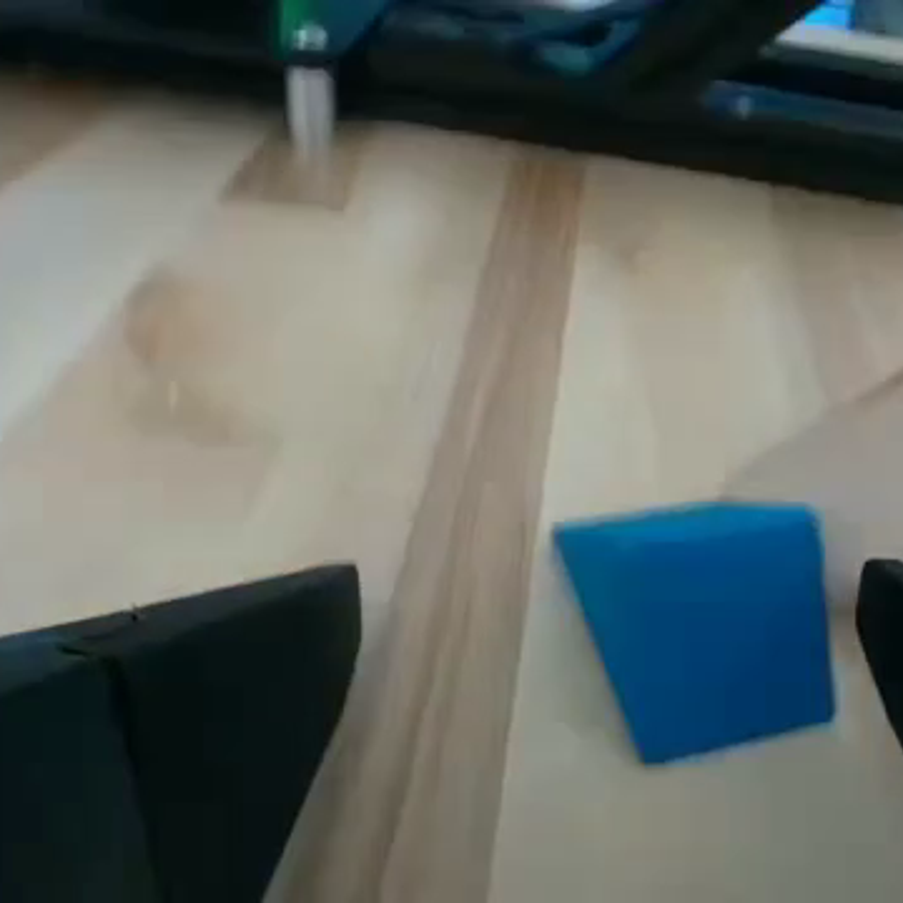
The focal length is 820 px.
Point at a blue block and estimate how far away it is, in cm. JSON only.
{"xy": [698, 623], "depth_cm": 10.4}
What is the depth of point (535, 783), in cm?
9.4
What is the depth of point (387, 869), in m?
0.086
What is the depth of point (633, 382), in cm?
15.2
